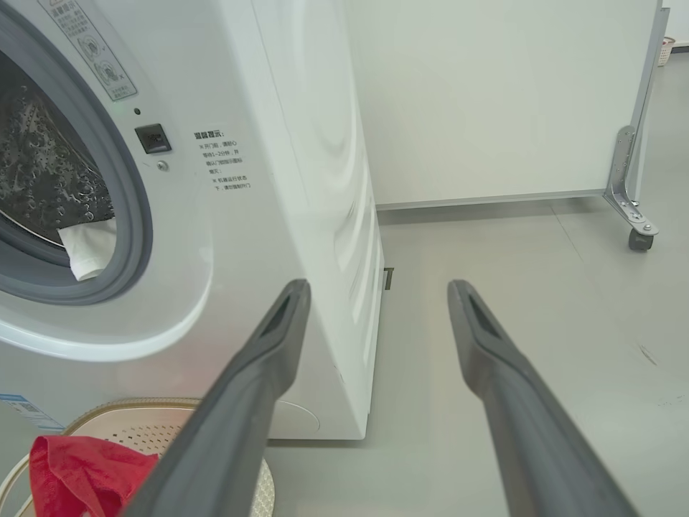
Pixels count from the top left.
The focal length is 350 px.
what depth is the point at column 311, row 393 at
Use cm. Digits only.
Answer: 44.2
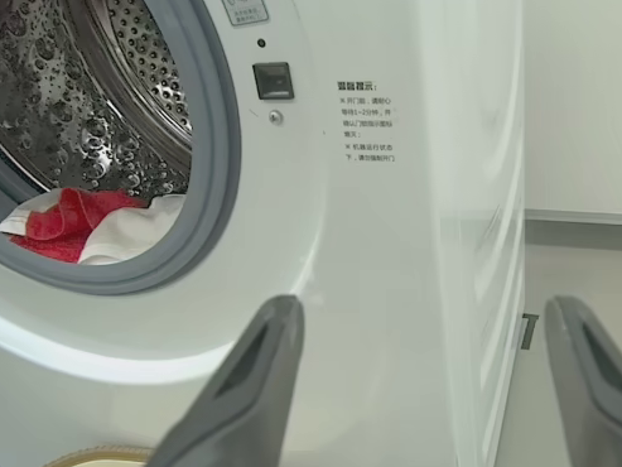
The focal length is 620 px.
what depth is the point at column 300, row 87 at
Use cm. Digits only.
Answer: 37.7
